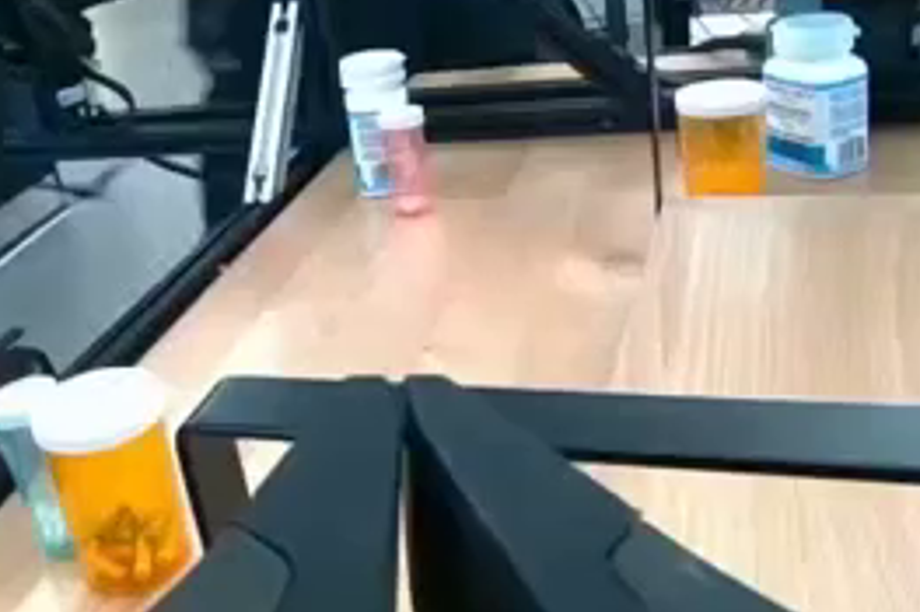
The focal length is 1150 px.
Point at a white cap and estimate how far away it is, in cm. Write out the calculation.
Position in the image: (96, 410)
Edge pixels: (34, 421), (165, 399)
Size in the image = √((165 - 34)² + (421 - 399)²) = 133 px
Actual size ≈ 4.5 cm
Depth = focal length · actual size / size in the image = 1150 · 4.5 / 133 = 38.9 cm
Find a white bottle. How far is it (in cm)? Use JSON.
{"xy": [813, 71], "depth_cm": 61.2}
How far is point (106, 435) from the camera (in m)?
0.377
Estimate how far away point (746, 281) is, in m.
0.422
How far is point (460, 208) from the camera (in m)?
0.661
